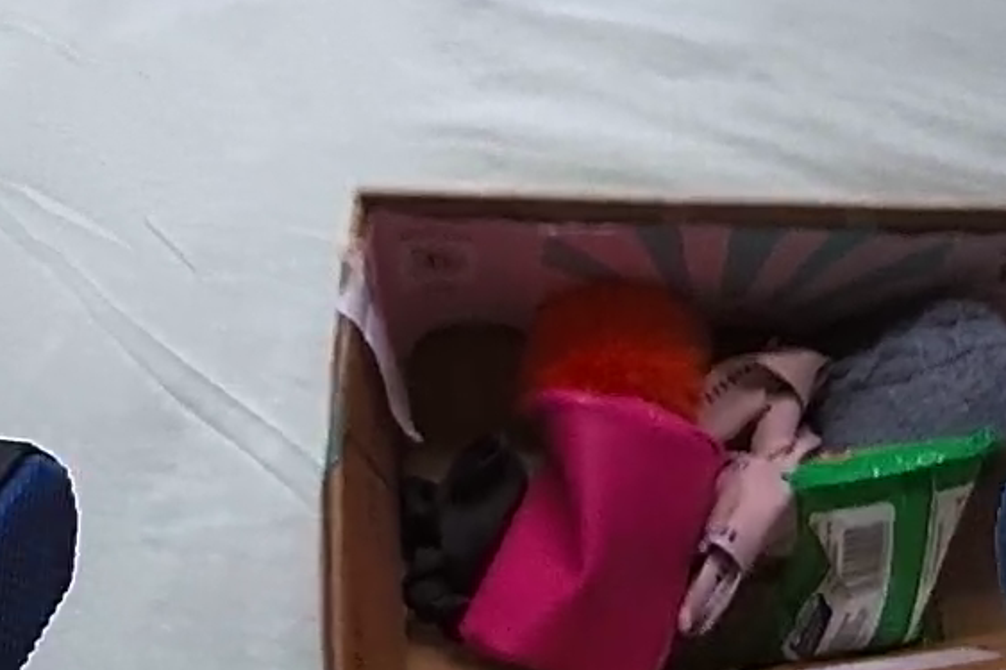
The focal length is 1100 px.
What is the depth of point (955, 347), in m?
0.374
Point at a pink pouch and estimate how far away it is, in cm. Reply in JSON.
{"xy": [586, 570], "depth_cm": 33.6}
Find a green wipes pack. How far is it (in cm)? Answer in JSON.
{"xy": [872, 544], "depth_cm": 33.3}
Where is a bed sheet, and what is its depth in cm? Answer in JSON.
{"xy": [6, 52], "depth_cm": 48.7}
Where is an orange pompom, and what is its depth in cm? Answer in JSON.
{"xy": [613, 342], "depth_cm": 38.5}
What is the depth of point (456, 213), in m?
0.372
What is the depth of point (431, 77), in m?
0.498
